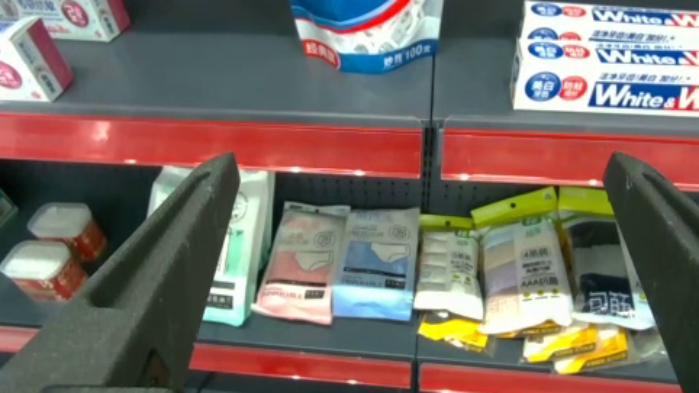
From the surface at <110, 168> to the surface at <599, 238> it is 82.1 centimeters.
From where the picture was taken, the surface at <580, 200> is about 72.9 centimeters away.
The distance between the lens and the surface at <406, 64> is 42.8 centimeters.
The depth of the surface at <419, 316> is 72.1 centimeters.
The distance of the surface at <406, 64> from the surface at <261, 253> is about 44.0 centimeters.
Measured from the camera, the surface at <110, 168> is 89.5 centimeters away.
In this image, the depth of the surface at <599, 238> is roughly 66.9 centimeters.
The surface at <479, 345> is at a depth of 67.3 centimeters.
